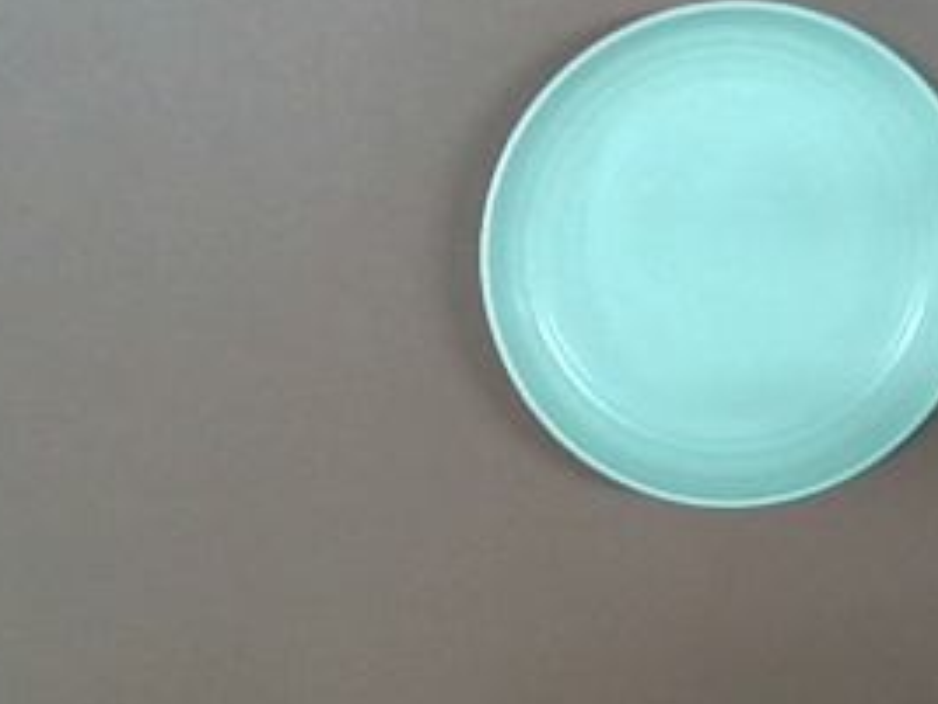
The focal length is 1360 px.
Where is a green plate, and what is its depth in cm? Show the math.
Location: (733, 239)
Endpoints: (623, 28), (845, 473)
Apparent size = √((845 − 623)² + (473 − 28)²) = 497 px
True size ≈ 19.8 cm
Depth = focal length × true size ÷ apparent size = 1360 × 19.8 ÷ 497 = 54.2 cm
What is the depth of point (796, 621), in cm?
58.7
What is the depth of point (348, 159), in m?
0.546
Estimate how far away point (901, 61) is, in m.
0.545
